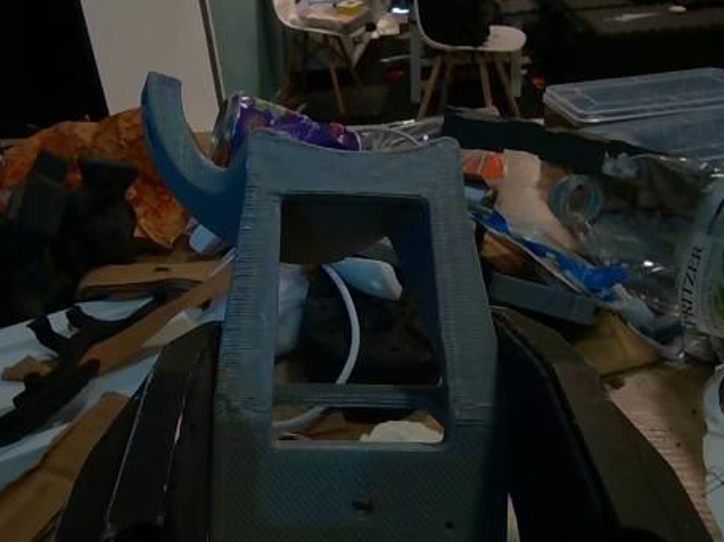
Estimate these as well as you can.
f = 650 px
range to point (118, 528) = 6.4 cm.
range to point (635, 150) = 34.1 cm.
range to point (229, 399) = 8.8 cm.
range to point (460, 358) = 9.6 cm.
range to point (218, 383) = 8.9 cm.
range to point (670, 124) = 43.2 cm.
